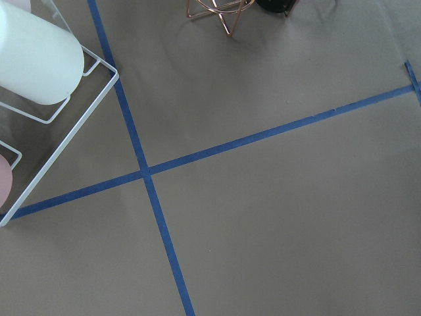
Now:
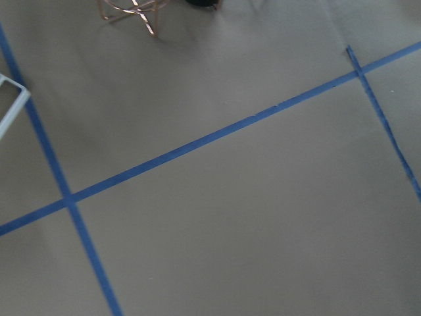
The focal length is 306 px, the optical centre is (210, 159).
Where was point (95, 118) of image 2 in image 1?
[173, 104]
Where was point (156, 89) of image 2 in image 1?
[227, 83]
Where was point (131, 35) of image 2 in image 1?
[210, 34]
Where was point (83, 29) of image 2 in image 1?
[170, 24]
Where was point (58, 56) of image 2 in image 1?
[146, 47]
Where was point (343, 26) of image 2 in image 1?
[403, 41]
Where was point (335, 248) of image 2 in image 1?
[378, 247]
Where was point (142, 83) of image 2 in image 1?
[216, 76]
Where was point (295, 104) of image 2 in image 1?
[352, 109]
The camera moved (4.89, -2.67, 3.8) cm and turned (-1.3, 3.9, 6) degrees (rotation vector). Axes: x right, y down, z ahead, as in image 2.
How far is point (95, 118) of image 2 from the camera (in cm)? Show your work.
In image 1: (173, 104)
Lens distortion: small
With the camera's turn undone = (173, 104) rotated by (1.3, -3.9, -6) degrees = (145, 101)
Parallax in x = 145 − 95 = 50 px
Pixels from centre = 145 − 210 = -65 px
Depth = (focal length × move right − pixels from centre × move ahead) ÷ parallax = (306 × 4.89 − (-65) × 3.8) ÷ 50 = (1496.34 − (-247)) ÷ 50 = 1743.34 ÷ 50 = 34.9 cm
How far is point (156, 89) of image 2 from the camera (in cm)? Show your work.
In image 1: (227, 83)
Lens distortion: small
With the camera's turn undone = (227, 83) rotated by (1.3, -3.9, -6) degrees = (198, 75)
Parallax in x = 198 − 156 = 42 px
Pixels from centre = 198 − 210 = -12 px
Depth = (focal length × move right − pixels from centre × move ahead) ÷ parallax = (306 × 4.89 − (-12) × 3.8) ÷ 42 = (1496.34 − (-45.6)) ÷ 42 = 1541.94 ÷ 42 = 36.7 cm
